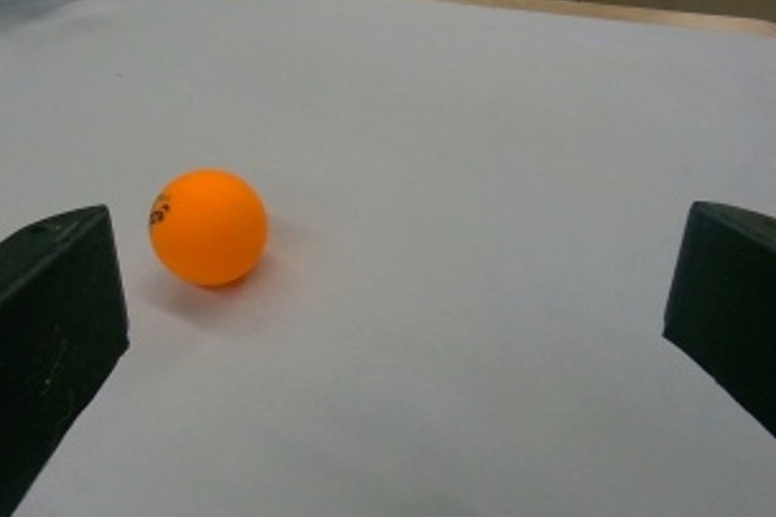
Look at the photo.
Before the grasp: does the orange ball fit within a 0.7 in grip aperture?
Options: No | Yes
No
